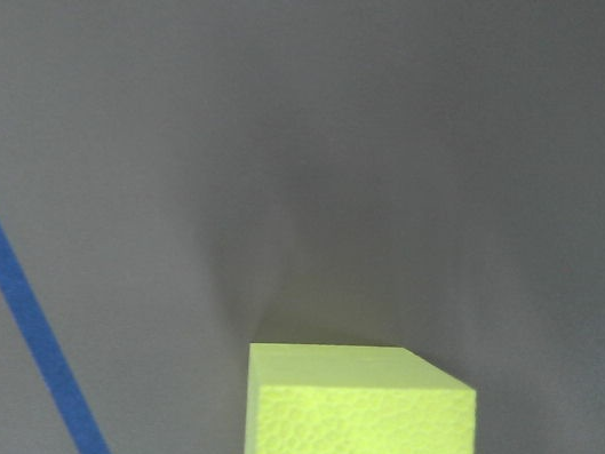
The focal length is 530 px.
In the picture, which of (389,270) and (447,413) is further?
(389,270)

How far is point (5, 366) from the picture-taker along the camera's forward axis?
188 millimetres

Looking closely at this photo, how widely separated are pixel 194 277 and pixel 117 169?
1.94 inches

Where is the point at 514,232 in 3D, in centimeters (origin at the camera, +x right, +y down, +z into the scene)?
(8.1, 0.2, 20.6)

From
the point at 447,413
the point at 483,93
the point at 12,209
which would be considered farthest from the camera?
the point at 483,93

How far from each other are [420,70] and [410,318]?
96 mm

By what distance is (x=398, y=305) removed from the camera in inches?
7.88

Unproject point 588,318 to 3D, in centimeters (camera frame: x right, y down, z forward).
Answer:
(11.0, 3.5, 20.8)

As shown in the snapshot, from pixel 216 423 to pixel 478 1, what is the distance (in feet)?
0.629

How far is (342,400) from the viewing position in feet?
0.452

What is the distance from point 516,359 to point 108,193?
0.543 ft

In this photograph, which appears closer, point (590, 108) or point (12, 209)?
point (12, 209)

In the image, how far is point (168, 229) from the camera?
0.195 m

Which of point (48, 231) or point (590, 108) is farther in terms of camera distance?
point (590, 108)

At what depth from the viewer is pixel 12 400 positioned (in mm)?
187

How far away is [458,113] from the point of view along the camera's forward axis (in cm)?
20.9

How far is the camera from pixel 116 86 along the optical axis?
196 millimetres

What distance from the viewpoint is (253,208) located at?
0.199 meters

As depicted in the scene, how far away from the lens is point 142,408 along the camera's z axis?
0.192 m

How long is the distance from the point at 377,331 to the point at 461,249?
4.4 cm

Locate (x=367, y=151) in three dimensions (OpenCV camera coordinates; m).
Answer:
(0.025, -0.029, 0.204)

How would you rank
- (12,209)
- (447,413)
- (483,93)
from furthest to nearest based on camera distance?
(483,93), (12,209), (447,413)

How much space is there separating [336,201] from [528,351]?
9.3 centimetres
